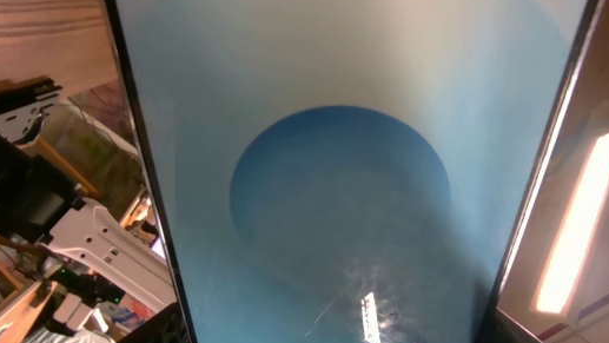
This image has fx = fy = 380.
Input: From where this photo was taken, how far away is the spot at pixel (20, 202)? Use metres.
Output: 0.433 m.
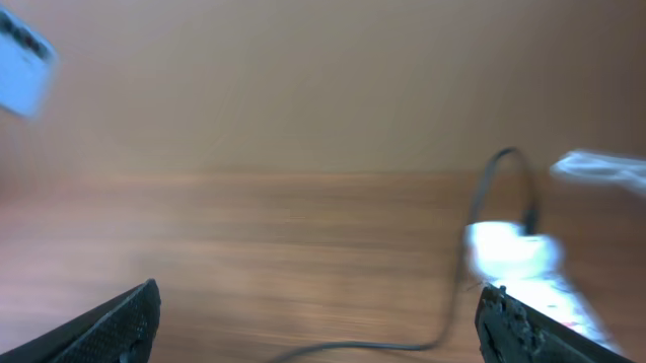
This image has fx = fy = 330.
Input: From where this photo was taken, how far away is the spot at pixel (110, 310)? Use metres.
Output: 0.073 m.
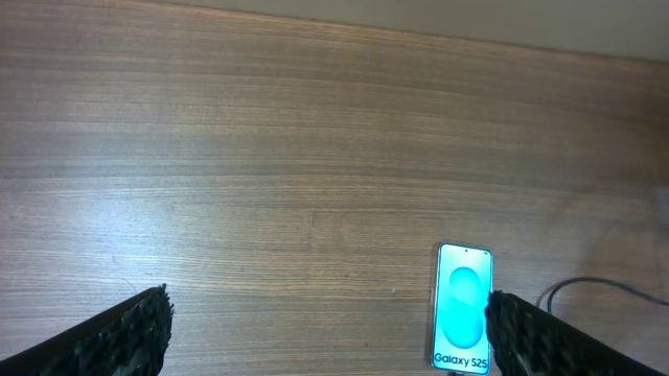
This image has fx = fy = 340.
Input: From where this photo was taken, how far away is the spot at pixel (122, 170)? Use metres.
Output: 0.408 m.
